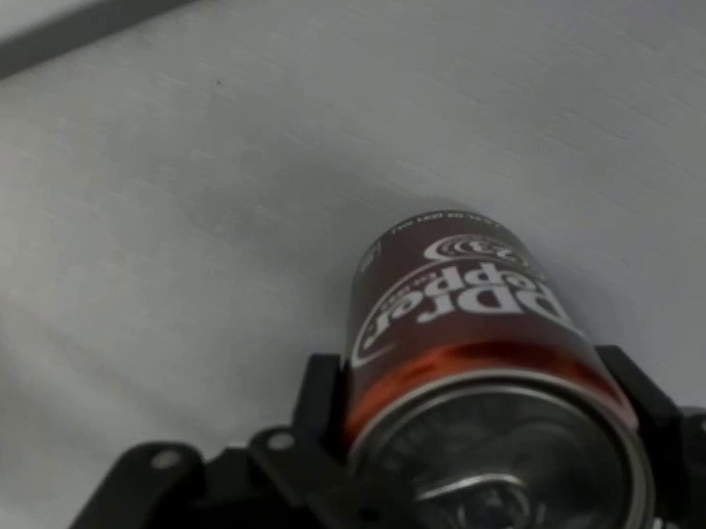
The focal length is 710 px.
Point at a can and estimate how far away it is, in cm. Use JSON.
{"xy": [487, 419], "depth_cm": 12.9}
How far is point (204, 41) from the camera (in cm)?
20.1
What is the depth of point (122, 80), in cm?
20.8
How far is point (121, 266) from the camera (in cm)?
23.9
